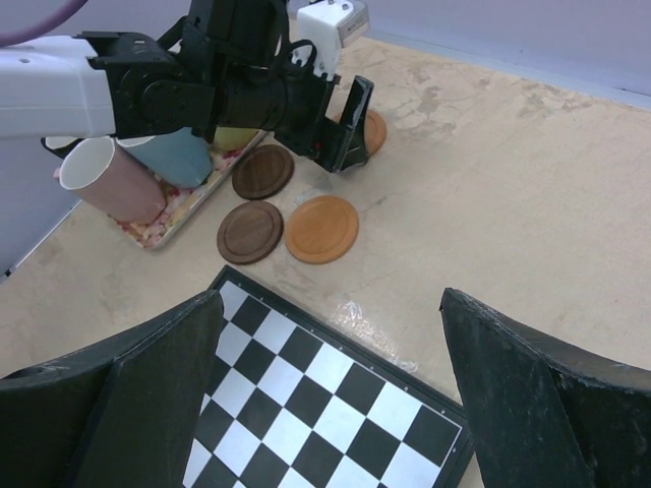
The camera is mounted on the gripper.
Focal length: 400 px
between the tan coaster @ (323, 226) and the dark coaster @ (265, 170), the one farther from the fingertips is the dark coaster.
Left/right direction to push the tan coaster @ (323, 226) to the light blue cup: left.
